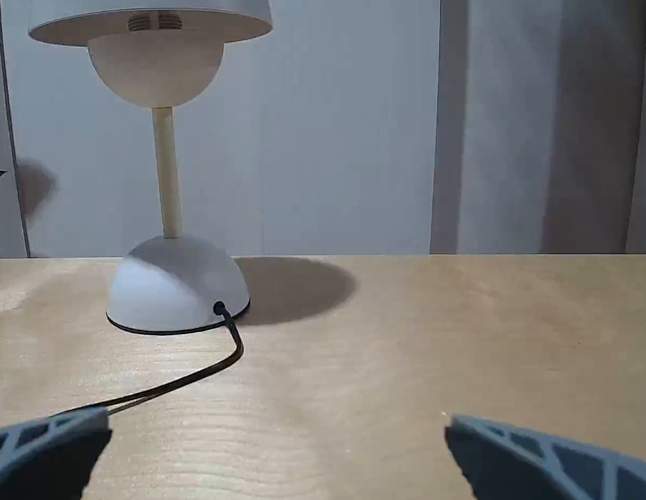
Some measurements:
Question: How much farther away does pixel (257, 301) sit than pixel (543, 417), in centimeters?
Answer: 16.2 cm

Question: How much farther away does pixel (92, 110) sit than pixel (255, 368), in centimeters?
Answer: 124.2 cm

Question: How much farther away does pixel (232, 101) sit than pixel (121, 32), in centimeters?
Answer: 129.1 cm

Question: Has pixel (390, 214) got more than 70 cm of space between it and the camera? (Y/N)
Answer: Y

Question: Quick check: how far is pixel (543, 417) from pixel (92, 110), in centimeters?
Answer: 163.1 cm

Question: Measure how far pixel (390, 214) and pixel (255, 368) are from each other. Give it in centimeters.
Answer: 131.7 cm

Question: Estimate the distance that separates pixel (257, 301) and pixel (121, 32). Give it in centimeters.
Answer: 23.1 cm

